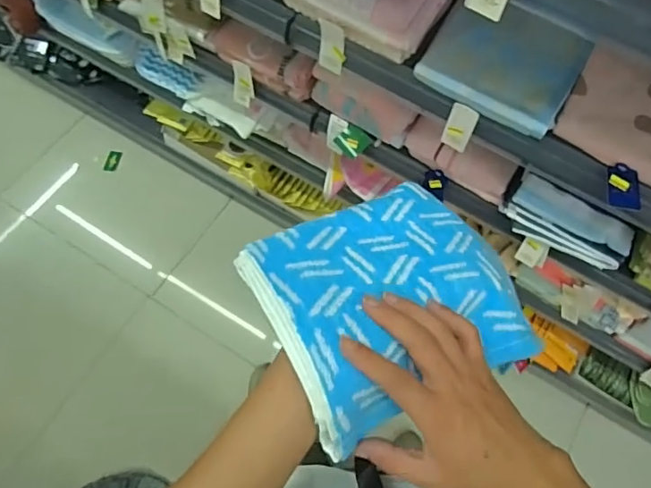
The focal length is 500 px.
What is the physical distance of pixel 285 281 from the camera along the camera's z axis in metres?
0.39

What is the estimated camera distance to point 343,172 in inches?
44.97

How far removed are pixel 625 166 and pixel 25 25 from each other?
1.53 metres

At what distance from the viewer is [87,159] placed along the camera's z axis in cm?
190.8

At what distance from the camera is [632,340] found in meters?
0.99

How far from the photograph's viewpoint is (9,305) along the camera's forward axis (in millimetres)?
1779

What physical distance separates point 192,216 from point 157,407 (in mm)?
606

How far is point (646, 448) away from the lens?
1331 millimetres

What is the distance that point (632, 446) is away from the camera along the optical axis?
134.1cm

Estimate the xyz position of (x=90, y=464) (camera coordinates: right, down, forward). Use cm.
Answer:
(-62.3, 59.5, 162.7)

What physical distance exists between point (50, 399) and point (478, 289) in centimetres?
157.1

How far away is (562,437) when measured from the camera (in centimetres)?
134.4

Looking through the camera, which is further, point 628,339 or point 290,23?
point 628,339

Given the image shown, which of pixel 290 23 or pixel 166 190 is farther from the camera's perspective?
pixel 166 190

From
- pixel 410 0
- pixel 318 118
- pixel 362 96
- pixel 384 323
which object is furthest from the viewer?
pixel 318 118

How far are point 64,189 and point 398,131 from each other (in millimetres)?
1429

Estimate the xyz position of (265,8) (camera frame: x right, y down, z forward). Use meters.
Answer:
(-0.081, -0.332, 0.700)

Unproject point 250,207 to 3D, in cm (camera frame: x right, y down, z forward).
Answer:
(-22.9, -12.9, 173.3)

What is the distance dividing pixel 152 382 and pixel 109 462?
0.22 meters

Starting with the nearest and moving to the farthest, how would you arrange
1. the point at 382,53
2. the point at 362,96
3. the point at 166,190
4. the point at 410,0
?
the point at 410,0 → the point at 382,53 → the point at 362,96 → the point at 166,190

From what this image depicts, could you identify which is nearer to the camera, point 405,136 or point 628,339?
point 405,136

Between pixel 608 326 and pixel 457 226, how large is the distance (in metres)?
0.74

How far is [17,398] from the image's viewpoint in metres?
1.68
